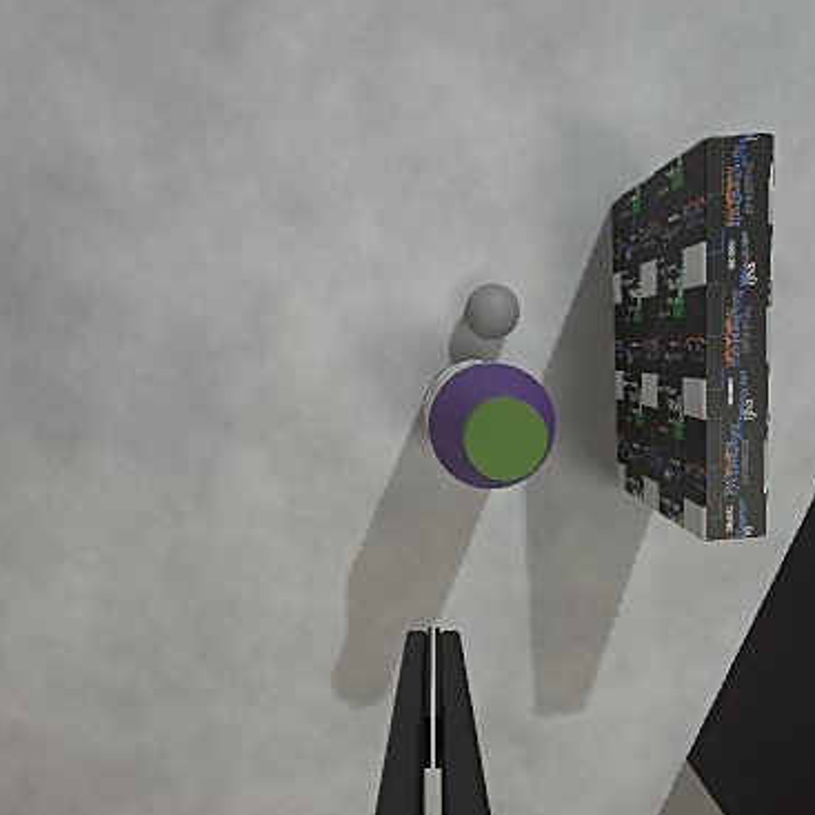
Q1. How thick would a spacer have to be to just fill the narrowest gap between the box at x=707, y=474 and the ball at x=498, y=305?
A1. ~5.3 cm

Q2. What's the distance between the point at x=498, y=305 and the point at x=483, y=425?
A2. ~11.5 cm

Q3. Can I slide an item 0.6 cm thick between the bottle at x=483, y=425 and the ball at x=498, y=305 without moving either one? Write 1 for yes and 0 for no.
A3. 1

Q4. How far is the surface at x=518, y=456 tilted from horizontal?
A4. ~0°

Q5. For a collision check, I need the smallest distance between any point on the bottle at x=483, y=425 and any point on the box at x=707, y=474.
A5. ~5.2 cm

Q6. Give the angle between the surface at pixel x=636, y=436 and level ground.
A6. ~90°

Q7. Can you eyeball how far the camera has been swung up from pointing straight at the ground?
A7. ~5°

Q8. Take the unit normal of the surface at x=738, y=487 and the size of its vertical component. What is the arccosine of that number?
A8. ~0°

